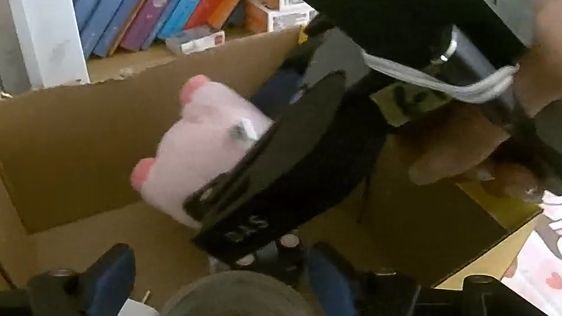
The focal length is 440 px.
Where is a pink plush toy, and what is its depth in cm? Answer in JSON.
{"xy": [220, 124], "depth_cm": 22.4}
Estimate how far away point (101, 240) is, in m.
0.306
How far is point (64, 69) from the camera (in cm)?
33.8
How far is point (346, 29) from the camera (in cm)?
9.6
